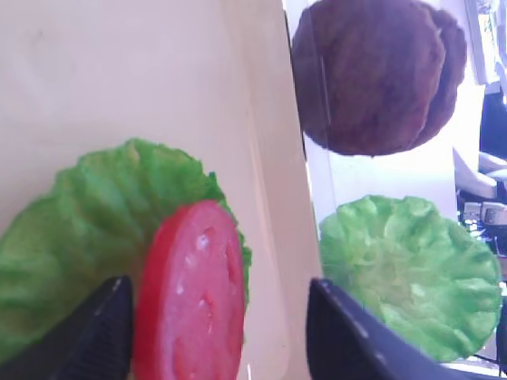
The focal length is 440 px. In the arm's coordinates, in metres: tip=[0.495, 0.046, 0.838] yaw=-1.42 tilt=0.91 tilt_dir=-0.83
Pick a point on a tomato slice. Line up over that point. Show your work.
Tomato slice: pixel (190, 313)
Going straight down, the gripper lands at: (189, 291)
Offset right in the image ≈ 0.001 m
Offset up in the image ≈ -0.006 m
Image right, in the arm's axes = (cos(yaw), sin(yaw)) = (cos(-1.42), sin(-1.42)) = (0.150, -0.989)
Image up, in the arm's axes = (-sin(yaw), cos(yaw)) = (0.989, 0.150)
Move = offset right · image right + offset up · image up = 0.001 · (0.150, -0.989) + (-0.006) · (0.989, 0.150) = (-0.006, -0.002) m
Goal = tip + move = (0.495, 0.046) + (-0.006, -0.002) = (0.489, 0.044) m
Distance to move = √((-0.006)² + (-0.002)²) = 0.006 m
Lined up before the move (within 0.02 m)? 0.006 < 0.02, so yes
